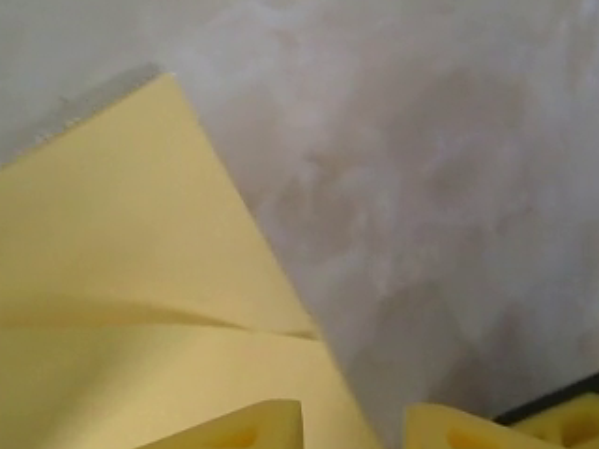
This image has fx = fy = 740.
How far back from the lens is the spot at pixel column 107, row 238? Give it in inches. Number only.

5.0

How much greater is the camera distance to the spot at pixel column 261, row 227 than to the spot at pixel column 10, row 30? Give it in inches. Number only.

1.1

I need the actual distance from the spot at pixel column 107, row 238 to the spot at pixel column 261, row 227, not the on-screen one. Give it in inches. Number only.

1.2

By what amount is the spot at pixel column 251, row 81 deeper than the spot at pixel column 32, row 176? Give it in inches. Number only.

1.0

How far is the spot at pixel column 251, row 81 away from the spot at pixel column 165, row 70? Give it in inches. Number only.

0.7

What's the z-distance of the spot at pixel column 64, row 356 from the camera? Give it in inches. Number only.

4.8

